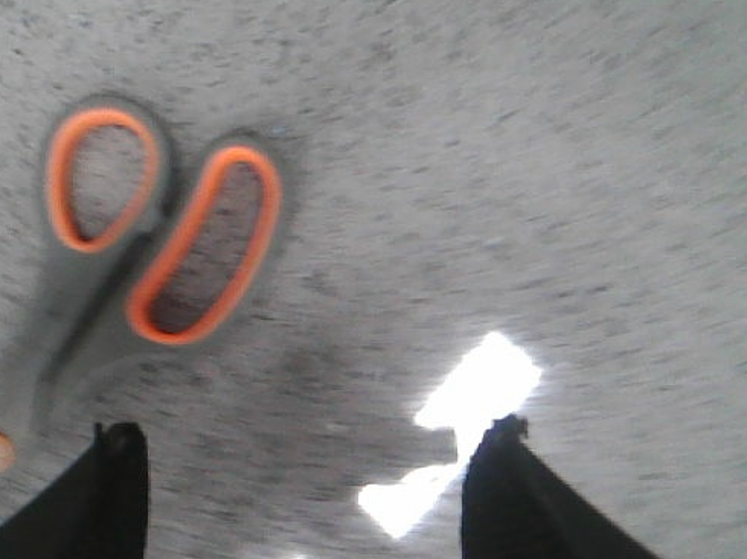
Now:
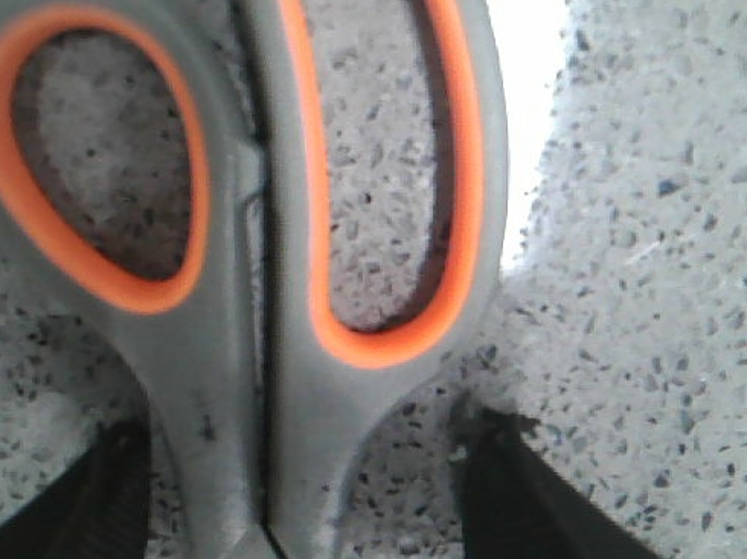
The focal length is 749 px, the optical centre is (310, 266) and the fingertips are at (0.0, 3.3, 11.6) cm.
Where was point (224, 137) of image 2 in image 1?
[150, 202]
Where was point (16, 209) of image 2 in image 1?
[49, 173]
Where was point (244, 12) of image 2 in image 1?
[194, 167]
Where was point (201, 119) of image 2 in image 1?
[147, 189]
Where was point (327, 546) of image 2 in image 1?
[63, 405]
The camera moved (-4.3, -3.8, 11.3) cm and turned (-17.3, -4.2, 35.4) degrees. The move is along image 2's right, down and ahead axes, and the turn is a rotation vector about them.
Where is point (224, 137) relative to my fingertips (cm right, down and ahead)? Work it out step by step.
Match in image 1: (150, 202)
Lens distortion: small
Without the rotation = (150, 202) rotated by (17.3, 4.2, -35.4) degrees = (120, 75)
Shift in x = 120 − 224 = -104 px
Pixels from centre = 120 − 310 = -190 px
Depth = (focal length × move right − pixels from centre × move ahead) ÷ shift = (749 × (-4.3) − (-190) × 11.3) ÷ (-104) = (-3220.7 − (-2147)) ÷ (-104) = -1073.7 ÷ (-104) = 10.3 cm
Right of the camera = (x − centre x) × depth ÷ focal length = (224 − 310) × 10.3 ÷ 749 = -1.2 cm
Down from the camera = (y − centre y) × depth ÷ focal length = (137 − 266) × 10.3 ÷ 749 = -1.8 cm
From the fingertips = (right, down, depth) − fingertips = (-1.2, -1.8, 10.3) − (0.0, 3.3, 11.6) = (-1.2, -5.1, -1.3) cm
Is that point where the fingertips would close? no
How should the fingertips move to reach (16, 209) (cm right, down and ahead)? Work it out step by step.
Match in image 1: (49, 173)
Lens distortion: small
Without the rotation = (49, 173) rotated by (17.3, 4.2, -35.4) degrees = (20, 112)
Shift in y = 112 − 209 = -97 px
Pixels from centre = 112 − 266 = -154 px
Depth = (focal length × move down − pixels from centre × move ahead) ÷ shift = (749 × (-3.8) − (-154) × 11.3) ÷ (-97) = (-2846.2 − (-1740.2)) ÷ (-97) = -1106 ÷ (-97) = 11.4 cm
Right of the camera = (x − centre x) × depth ÷ focal length = (16 − 310) × 11.4 ÷ 749 = -4.5 cm
Down from the camera = (y − centre y) × depth ÷ focal length = (209 − 266) × 11.4 ÷ 749 = -0.9 cm
From the fingertips = (right, down, depth) − fingertips = (-4.5, -0.9, 11.4) − (0.0, 3.3, 11.6) = (-4.5, -4.2, -0.2) cm
Is that point where the fingertips would close? no
